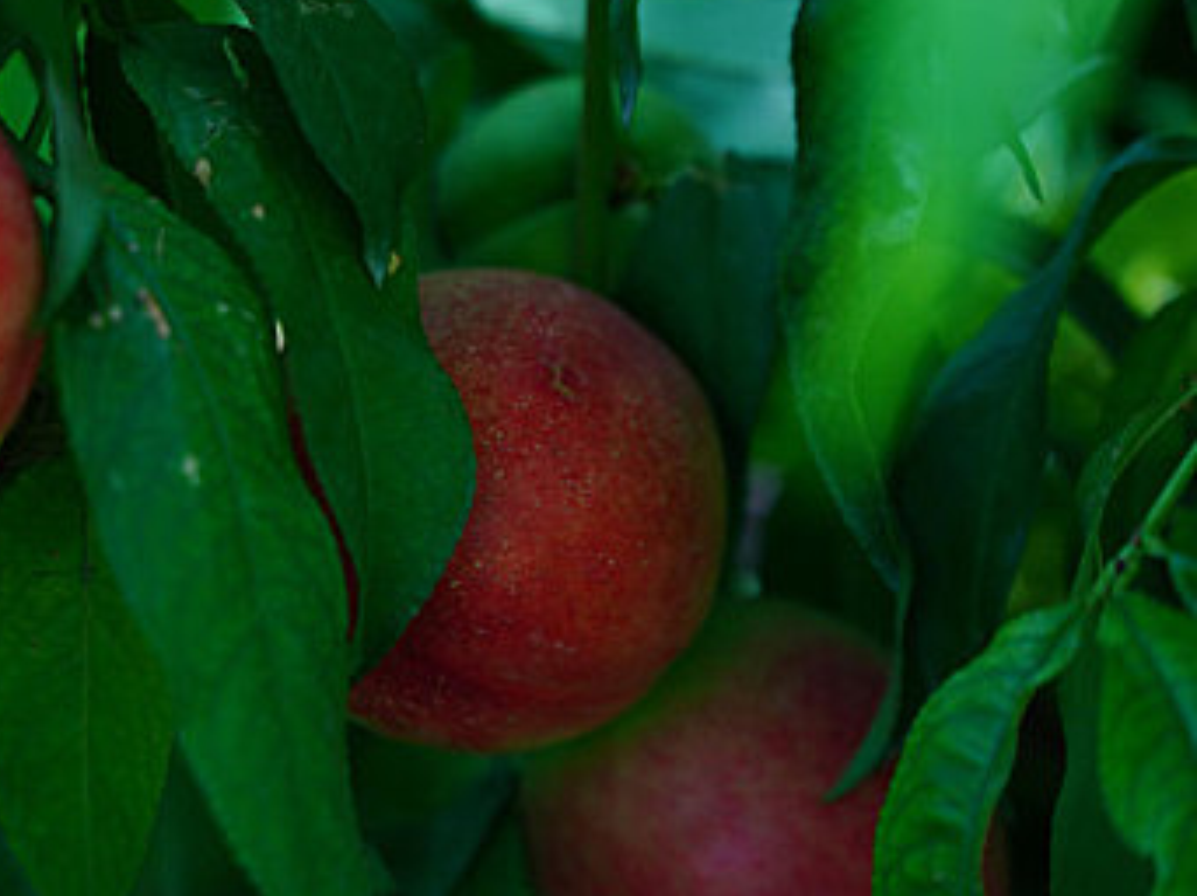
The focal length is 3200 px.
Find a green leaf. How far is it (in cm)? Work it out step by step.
Pixel: (323, 323)
Opposite edges: (190, 29), (435, 582)
Size in pixels = sqrt((435 - 190)^2 + (582 - 29)^2) = 605 px
Physical size ≈ 8.0 cm
Distance from the camera = focal length * physical size / size in pixels = 3200 * 8.0 / 605 = 42.3 cm
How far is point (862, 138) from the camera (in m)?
0.442
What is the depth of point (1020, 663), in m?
0.410
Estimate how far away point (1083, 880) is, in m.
0.428
